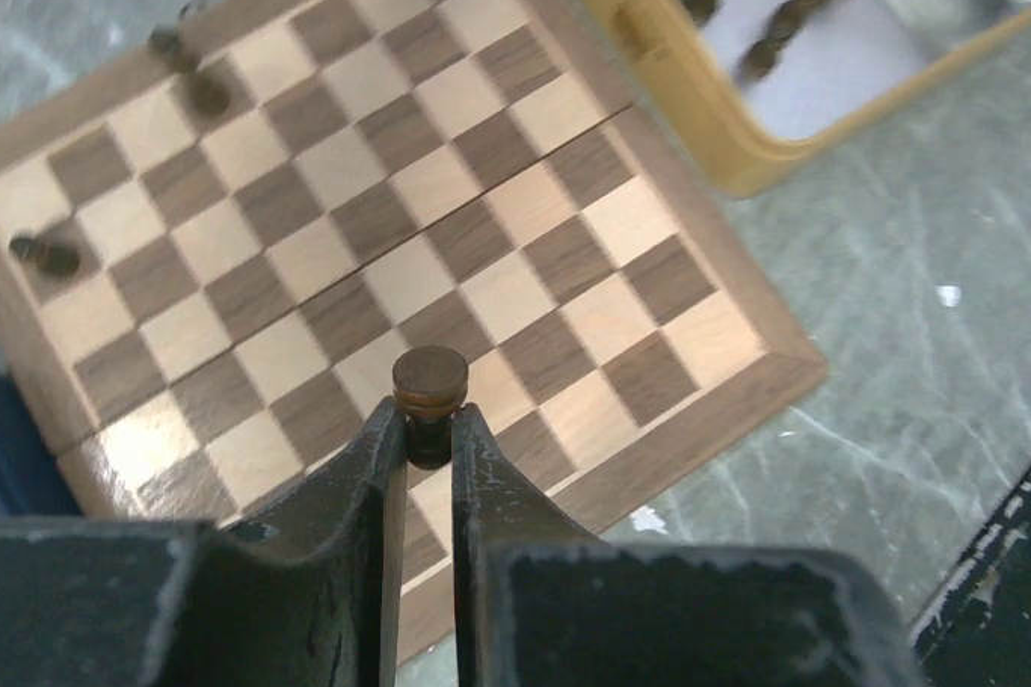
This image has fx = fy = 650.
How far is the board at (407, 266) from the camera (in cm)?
27.4
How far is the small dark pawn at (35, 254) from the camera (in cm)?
24.9
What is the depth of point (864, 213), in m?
0.31
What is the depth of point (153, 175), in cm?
28.2
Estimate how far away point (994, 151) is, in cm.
31.1
